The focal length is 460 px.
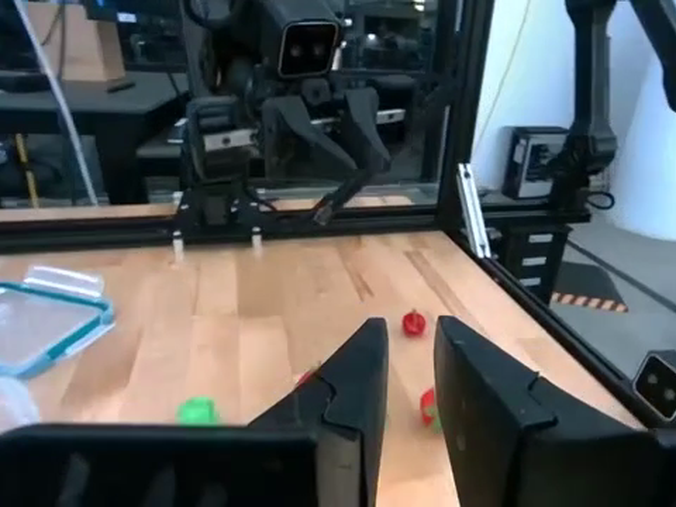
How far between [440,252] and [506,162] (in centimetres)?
305.4

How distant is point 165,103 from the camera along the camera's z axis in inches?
37.77

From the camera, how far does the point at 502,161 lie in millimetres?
3410

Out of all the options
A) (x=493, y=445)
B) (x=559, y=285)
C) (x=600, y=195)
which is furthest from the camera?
(x=559, y=285)

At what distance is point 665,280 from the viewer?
89.24 inches

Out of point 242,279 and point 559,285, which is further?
point 559,285

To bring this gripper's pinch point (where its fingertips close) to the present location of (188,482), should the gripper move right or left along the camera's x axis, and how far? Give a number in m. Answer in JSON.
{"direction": "left", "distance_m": 0.030}

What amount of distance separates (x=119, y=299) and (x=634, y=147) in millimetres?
3090

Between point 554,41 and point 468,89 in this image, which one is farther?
point 554,41

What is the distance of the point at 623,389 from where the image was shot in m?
0.396

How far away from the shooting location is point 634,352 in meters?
1.699

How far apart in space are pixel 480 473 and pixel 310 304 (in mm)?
459

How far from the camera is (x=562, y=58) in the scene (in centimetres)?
306.4

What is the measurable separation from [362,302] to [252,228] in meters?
0.223

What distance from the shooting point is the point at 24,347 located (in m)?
0.438

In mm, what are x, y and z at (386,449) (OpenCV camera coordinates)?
(37, 149, 341)

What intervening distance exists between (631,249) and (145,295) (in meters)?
2.878

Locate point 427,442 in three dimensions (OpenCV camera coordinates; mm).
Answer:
(70, 147, 347)

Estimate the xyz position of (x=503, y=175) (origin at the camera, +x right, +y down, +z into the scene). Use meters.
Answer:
(1.290, -0.608, 3.469)

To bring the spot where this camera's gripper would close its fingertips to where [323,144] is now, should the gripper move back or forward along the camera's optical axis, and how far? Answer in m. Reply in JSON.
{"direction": "forward", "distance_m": 0.202}

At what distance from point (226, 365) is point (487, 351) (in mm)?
379

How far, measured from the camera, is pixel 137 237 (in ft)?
2.126

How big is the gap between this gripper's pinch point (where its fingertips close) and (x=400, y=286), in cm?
46.7

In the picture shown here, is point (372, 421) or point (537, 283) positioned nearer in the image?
point (372, 421)

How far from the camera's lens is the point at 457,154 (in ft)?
2.248

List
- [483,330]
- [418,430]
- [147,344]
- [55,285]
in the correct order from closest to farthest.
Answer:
[418,430] < [147,344] < [483,330] < [55,285]

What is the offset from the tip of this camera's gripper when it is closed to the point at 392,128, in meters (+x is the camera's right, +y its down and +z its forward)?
(0.030, -0.129, 0.287)
